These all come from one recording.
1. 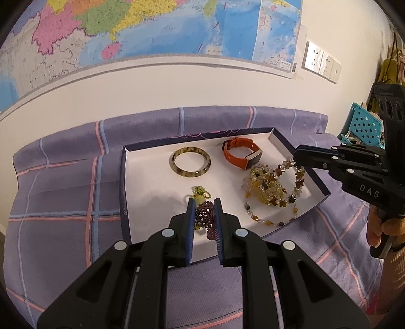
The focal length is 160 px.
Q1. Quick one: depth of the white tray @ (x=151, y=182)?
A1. 21.3 centimeters

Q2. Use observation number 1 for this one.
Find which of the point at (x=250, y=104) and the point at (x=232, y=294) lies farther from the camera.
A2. The point at (x=250, y=104)

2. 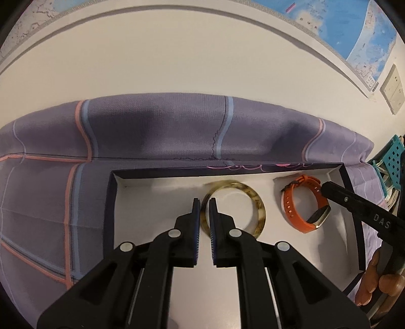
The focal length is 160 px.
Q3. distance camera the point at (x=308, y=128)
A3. 19.4 centimeters

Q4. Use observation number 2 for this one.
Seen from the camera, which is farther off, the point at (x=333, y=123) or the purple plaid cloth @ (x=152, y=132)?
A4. The point at (x=333, y=123)

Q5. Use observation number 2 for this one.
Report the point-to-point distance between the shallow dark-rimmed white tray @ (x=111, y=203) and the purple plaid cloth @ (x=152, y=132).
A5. 9.0 centimeters

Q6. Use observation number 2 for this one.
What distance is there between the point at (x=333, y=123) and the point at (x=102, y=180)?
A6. 36.5 centimeters

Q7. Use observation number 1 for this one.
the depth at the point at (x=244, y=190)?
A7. 22.0 centimeters

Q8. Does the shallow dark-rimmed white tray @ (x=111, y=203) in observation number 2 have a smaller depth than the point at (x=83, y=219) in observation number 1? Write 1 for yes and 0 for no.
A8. 1

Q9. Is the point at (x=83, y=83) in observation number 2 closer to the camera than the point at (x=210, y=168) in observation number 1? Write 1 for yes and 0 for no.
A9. 1

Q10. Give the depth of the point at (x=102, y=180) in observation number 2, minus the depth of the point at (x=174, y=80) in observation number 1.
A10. -13.2 centimeters

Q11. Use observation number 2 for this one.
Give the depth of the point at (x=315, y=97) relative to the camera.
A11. 17.0 centimeters

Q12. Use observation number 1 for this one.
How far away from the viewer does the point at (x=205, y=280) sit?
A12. 13.2 centimeters

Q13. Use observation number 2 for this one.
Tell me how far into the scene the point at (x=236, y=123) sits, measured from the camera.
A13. 17.4 centimeters

